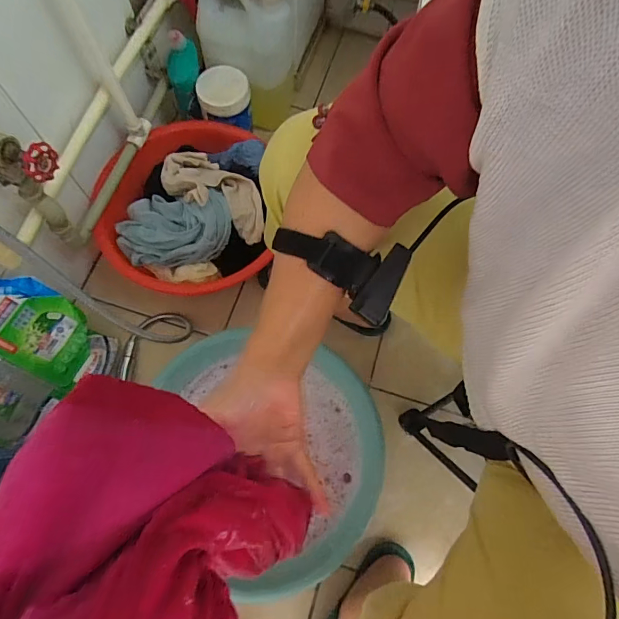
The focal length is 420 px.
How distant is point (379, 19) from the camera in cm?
97.1

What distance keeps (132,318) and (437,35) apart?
0.77 m

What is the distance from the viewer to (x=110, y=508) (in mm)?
212

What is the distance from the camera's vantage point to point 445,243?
0.47m

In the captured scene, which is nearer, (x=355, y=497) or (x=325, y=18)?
(x=355, y=497)

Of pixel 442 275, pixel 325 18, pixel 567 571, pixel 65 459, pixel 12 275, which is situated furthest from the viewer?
pixel 325 18

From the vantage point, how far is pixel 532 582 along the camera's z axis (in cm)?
34.2

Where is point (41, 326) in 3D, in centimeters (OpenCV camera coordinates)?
(-43.8, 2.8, 68.3)

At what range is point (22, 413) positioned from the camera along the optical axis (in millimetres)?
660

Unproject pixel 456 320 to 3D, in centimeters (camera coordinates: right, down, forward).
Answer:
(18.0, 1.3, 51.1)

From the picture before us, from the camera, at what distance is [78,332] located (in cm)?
71.2

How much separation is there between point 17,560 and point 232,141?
81.5 cm

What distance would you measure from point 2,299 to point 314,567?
0.61 metres

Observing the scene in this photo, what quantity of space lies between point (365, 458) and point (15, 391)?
0.57 metres

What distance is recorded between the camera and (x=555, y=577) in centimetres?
33.9

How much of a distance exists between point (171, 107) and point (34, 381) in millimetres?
628

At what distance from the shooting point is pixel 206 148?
2.827 ft

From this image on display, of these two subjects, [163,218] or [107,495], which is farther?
[163,218]

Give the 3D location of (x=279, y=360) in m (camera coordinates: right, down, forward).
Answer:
(-0.026, 0.044, 0.355)

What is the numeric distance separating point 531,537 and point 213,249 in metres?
0.60

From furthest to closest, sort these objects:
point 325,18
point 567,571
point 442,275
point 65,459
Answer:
point 325,18 → point 442,275 → point 567,571 → point 65,459

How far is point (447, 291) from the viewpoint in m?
0.50

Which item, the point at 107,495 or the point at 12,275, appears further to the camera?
the point at 12,275
